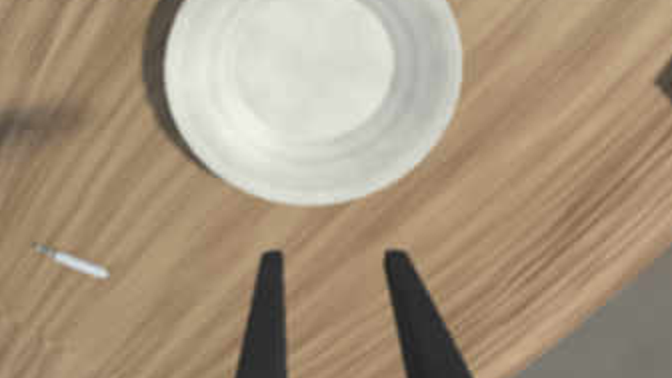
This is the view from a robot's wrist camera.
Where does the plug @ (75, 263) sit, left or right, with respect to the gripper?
Left
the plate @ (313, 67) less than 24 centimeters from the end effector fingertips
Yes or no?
Yes
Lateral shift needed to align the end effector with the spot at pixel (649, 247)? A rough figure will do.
Right by 26 centimeters
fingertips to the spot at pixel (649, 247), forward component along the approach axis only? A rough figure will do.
~16 centimeters
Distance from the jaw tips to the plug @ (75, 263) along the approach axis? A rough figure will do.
~15 centimeters
